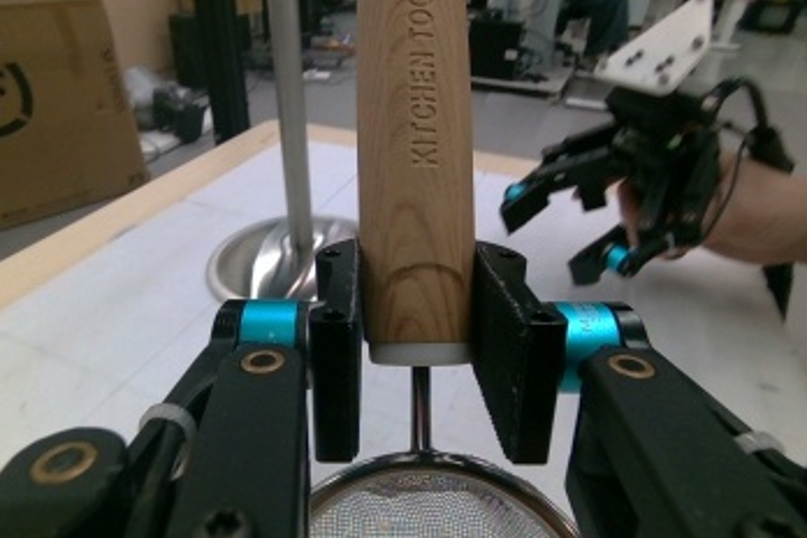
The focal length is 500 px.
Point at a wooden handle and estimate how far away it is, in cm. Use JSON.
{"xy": [411, 38], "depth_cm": 10.1}
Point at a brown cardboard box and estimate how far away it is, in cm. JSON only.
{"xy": [19, 61], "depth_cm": 147.9}
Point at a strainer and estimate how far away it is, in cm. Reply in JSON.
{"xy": [423, 492], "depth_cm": 8.7}
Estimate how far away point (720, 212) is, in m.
0.305
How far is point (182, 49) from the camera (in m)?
2.831
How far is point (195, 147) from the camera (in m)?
2.244
